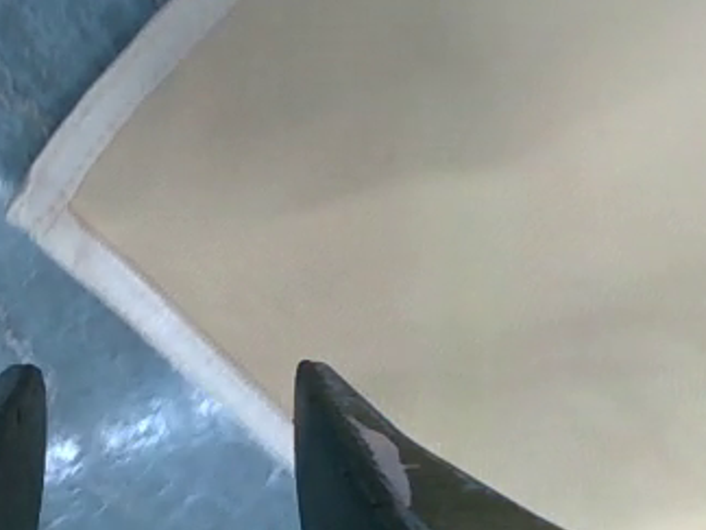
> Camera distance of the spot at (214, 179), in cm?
approx. 17.0 centimeters
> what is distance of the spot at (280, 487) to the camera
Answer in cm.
approx. 21.2 centimeters
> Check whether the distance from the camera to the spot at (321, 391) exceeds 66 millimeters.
yes
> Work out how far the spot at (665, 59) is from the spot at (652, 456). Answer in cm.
approx. 9.5 centimeters
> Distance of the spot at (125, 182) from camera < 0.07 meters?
no
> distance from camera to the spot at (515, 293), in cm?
approx. 19.7 centimeters
